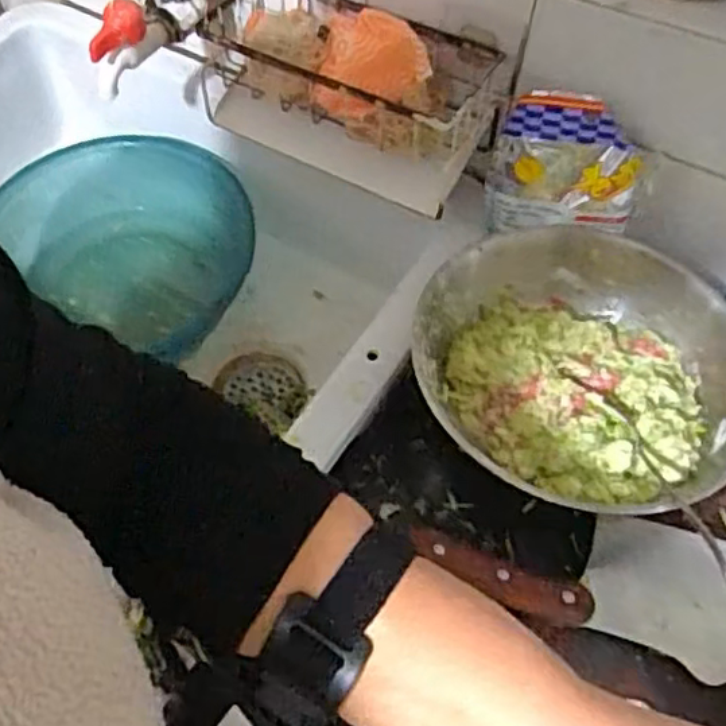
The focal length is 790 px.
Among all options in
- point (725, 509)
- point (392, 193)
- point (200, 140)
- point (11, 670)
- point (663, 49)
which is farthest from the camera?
point (200, 140)

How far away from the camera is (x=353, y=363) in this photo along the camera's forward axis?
1.960ft

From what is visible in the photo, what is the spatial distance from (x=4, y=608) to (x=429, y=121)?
43.7 centimetres

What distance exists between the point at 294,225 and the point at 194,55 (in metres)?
0.203

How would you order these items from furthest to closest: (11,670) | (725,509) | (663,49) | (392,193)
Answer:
(392,193) → (725,509) → (663,49) → (11,670)

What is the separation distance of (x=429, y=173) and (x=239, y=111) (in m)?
0.187

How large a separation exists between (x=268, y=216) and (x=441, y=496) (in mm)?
381

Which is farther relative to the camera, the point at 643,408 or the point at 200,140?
the point at 200,140

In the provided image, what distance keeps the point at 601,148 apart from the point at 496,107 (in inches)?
3.50

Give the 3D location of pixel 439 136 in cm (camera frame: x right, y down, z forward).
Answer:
(5.5, -16.4, 56.2)

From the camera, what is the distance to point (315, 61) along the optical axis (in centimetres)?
58.3

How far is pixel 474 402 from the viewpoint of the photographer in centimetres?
60.3

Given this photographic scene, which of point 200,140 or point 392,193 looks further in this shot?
point 200,140

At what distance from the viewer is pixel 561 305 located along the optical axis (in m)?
0.640

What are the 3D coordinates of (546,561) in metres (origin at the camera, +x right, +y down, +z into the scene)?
(0.117, 0.127, 0.559)

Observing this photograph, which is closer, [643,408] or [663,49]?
[663,49]

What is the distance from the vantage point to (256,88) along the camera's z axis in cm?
62.7

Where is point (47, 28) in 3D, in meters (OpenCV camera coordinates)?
(-0.348, -0.370, 0.797)

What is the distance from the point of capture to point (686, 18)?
20.15 inches

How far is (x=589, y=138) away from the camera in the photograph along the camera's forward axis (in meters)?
0.569

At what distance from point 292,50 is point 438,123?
0.468ft

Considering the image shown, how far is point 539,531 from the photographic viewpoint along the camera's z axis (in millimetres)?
569

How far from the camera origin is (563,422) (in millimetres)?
572
